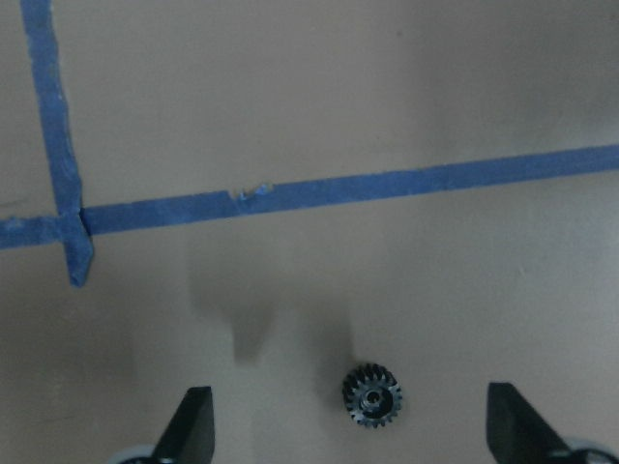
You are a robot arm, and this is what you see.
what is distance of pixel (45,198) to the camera Approx. 15.7 cm.
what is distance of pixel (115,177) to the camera Approx. 15.9 cm.
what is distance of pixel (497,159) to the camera Approx. 17.3 cm.
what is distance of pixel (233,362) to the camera Approx. 17.2 cm.
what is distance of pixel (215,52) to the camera Approx. 15.7 cm.
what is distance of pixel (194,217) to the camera Approx. 16.4 cm.
